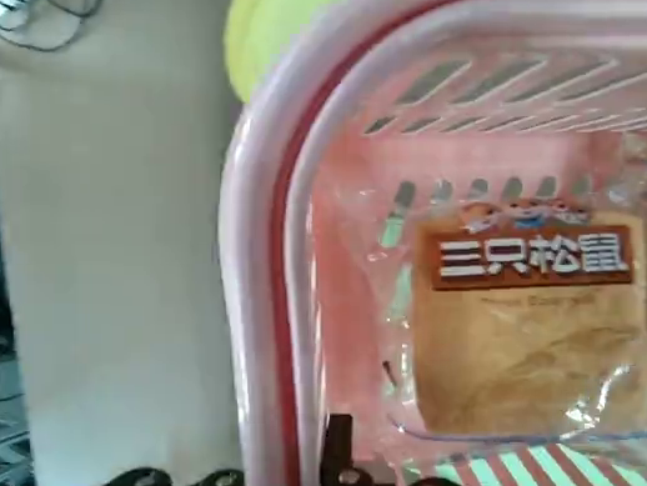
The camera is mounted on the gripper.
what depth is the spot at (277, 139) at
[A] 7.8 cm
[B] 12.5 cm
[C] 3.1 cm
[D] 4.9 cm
A
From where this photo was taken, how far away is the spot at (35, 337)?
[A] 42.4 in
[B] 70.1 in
A
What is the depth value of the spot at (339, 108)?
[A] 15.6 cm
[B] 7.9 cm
B
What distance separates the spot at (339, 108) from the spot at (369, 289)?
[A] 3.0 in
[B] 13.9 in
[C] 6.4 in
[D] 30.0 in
C
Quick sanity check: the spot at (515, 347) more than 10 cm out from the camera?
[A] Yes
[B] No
A
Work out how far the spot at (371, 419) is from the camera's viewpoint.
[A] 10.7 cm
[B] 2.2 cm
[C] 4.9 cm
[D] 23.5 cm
D
